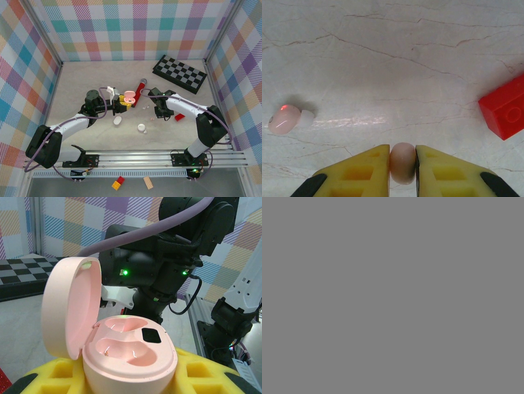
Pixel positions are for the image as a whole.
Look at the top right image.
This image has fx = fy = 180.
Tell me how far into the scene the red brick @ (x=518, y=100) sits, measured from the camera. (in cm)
Approximately 13cm.

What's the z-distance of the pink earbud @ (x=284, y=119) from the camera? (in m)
Estimated at 0.12m.

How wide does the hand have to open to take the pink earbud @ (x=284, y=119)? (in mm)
Around 17mm, I'd say.

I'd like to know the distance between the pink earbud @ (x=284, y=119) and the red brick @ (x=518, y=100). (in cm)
approx 16cm

